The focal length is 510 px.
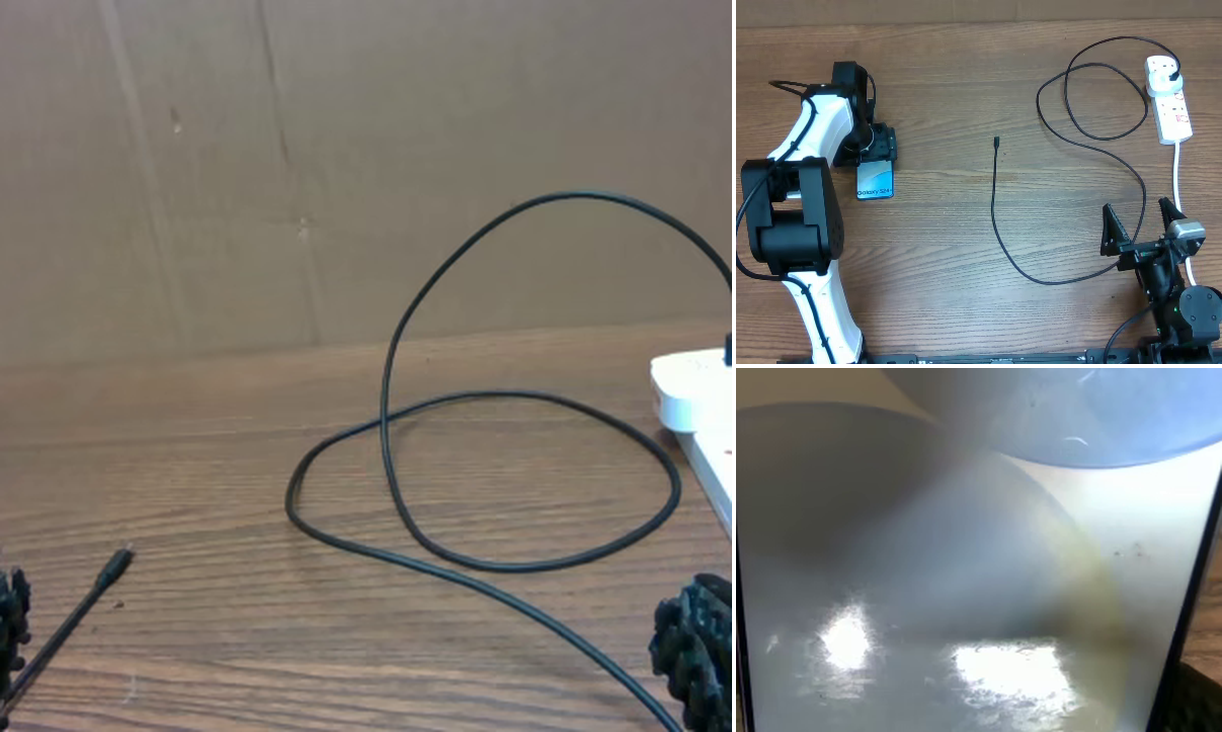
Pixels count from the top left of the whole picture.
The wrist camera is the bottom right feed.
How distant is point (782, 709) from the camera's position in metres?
0.096

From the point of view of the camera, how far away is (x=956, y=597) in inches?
3.37

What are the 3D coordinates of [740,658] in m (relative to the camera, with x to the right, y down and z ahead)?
(-0.045, 0.020, 0.092)

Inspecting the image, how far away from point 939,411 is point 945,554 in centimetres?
2.3

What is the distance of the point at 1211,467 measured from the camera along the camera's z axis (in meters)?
0.080

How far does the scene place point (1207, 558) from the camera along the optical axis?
8.8 cm

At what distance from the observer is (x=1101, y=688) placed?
0.097m

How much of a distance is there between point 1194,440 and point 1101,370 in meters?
0.018

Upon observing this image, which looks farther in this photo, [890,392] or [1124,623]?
[1124,623]

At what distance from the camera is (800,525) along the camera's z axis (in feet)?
0.258

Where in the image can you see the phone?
(972, 499)

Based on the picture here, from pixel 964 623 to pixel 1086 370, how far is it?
45mm

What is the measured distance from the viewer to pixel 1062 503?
8.0 centimetres

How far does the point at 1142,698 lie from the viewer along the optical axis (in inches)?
3.89

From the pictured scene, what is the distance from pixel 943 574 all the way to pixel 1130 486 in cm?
3.2

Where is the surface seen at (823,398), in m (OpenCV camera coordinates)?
(-0.023, -0.022, 0.070)

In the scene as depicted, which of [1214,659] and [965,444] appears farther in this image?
[1214,659]
